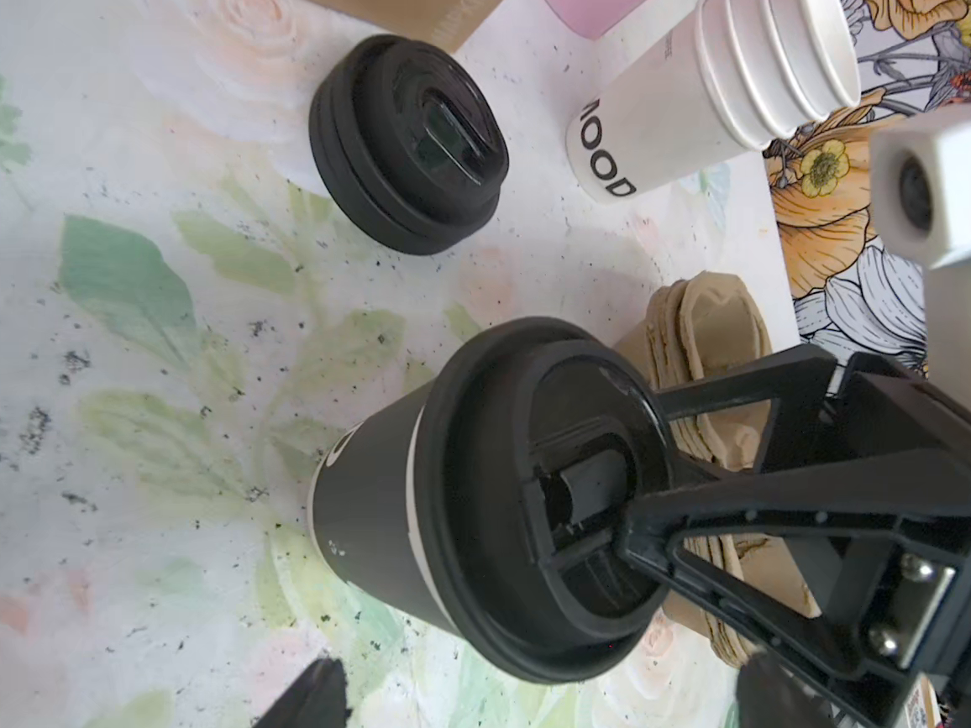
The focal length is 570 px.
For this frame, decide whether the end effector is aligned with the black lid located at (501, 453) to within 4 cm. Yep.
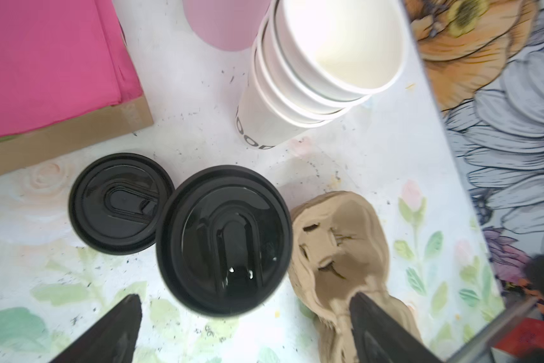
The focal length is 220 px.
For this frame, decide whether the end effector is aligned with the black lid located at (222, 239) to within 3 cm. Yep.
